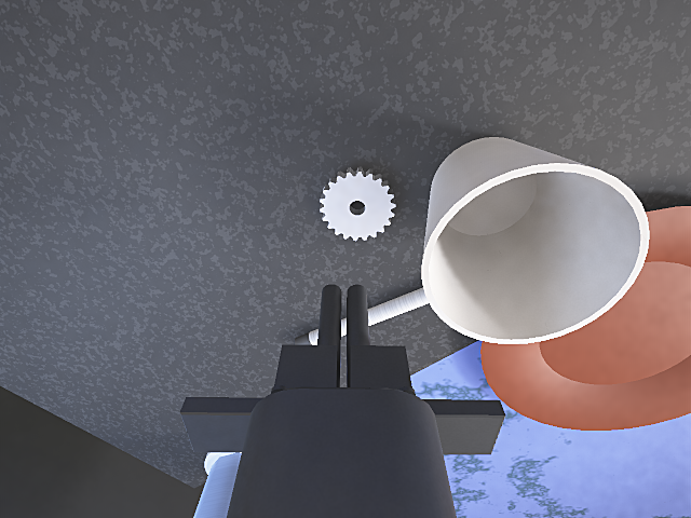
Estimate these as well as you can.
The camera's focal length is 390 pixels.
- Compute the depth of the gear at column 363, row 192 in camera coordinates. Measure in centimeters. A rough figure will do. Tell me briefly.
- The camera is separated from the gear at column 363, row 192 by 22 cm.
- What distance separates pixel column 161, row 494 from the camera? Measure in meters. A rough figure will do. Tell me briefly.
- In camera coordinates, pixel column 161, row 494 has a depth of 0.48 m.
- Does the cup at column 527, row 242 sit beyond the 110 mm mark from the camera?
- yep
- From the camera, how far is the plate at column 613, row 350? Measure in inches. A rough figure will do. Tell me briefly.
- The plate at column 613, row 350 lies at roughly 11 in from the camera.
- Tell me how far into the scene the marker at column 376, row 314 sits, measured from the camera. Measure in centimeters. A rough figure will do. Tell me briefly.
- Measured from the camera, the marker at column 376, row 314 is 27 cm away.
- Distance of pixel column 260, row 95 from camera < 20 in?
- yep
